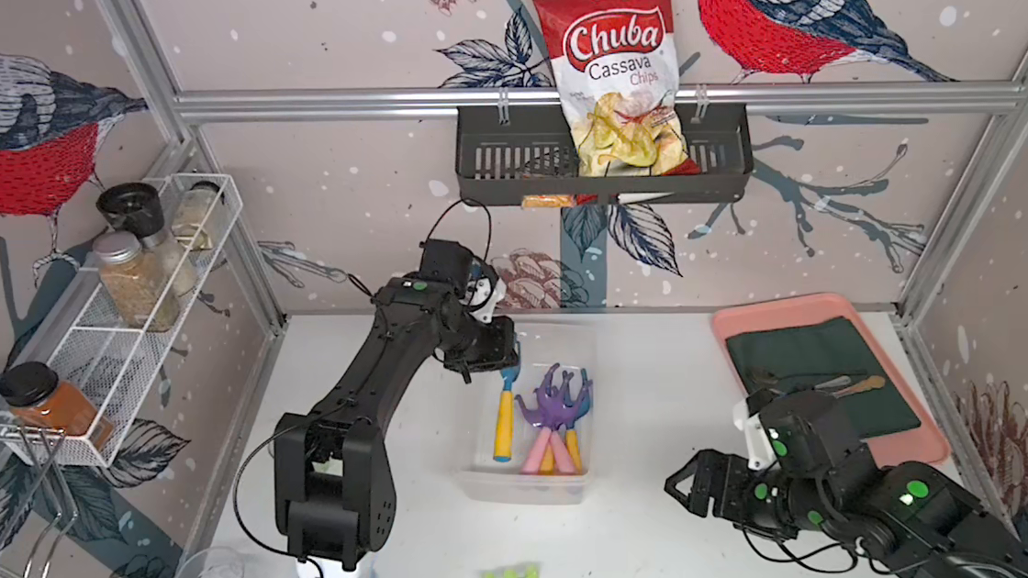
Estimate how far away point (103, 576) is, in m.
0.835
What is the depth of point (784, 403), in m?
0.600
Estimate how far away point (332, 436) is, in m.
0.602
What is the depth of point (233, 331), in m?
1.158
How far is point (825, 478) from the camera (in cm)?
55.2
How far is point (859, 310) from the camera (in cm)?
122.4
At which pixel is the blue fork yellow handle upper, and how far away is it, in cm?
(575, 414), 104.9 cm
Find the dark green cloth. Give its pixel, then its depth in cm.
(827, 360), 115.1 cm
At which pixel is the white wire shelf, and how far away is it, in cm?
(144, 285), 73.5 cm
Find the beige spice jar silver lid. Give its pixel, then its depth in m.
(140, 278), 0.730 m
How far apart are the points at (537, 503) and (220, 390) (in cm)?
59.0
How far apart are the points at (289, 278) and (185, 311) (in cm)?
42.5
